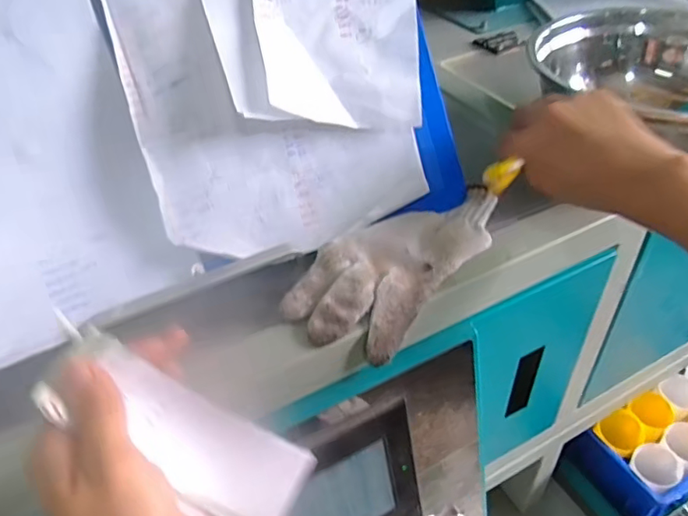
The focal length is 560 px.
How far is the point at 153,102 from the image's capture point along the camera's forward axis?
1.398ft

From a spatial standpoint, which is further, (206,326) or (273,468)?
(206,326)

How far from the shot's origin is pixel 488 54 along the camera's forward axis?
0.72 m

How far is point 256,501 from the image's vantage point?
0.29 m

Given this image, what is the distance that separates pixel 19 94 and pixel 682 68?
0.57 metres

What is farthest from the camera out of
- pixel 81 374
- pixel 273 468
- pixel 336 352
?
pixel 336 352

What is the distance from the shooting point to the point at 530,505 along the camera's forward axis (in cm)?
83.1

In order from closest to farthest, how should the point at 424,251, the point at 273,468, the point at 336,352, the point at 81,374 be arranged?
the point at 81,374, the point at 273,468, the point at 336,352, the point at 424,251

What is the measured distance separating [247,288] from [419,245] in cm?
13.3

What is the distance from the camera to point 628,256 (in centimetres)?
50.7

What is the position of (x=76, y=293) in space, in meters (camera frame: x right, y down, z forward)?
(-0.189, 0.027, 0.408)

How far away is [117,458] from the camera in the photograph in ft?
0.76

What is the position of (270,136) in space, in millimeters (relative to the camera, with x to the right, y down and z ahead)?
(-55, -91, 445)

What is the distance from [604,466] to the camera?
0.76 meters

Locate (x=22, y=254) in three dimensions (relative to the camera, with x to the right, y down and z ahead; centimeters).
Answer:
(-22.6, 0.0, 41.0)

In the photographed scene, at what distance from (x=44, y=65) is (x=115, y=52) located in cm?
4.8

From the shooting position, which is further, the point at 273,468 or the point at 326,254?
the point at 326,254

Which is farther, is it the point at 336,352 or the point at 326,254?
the point at 326,254

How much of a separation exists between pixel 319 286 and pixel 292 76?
0.16 m

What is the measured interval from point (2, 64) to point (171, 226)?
14.9 centimetres

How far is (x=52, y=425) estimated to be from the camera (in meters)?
0.24

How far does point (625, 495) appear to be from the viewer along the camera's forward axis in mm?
739

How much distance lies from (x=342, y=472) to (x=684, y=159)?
31.7 centimetres
